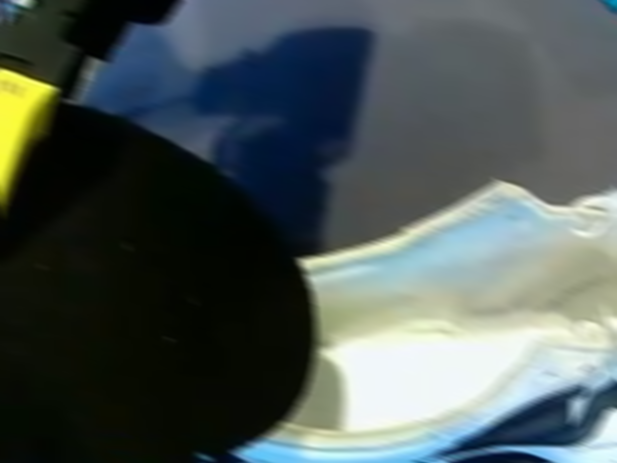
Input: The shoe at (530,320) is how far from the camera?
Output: 176 mm.
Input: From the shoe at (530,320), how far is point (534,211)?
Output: 74 mm.
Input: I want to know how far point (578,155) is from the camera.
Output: 273 mm.
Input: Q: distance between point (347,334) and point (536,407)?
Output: 85 mm.
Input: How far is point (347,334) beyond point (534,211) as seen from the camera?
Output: 57 mm.
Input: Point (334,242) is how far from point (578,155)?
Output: 188 mm.
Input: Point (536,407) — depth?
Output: 125 mm.
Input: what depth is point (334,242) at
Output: 266 mm.
